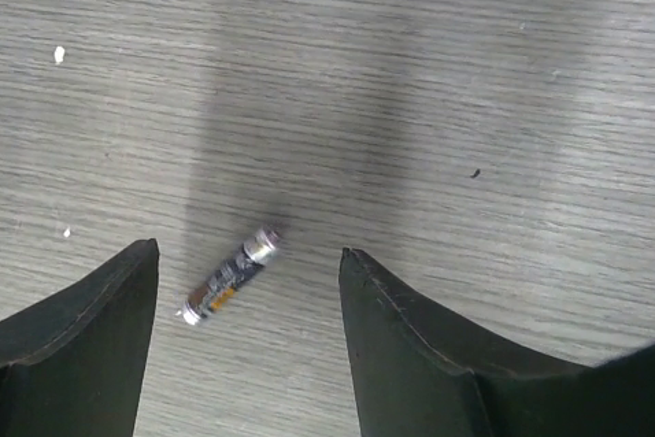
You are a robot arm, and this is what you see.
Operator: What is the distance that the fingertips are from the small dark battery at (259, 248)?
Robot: 2.4 cm
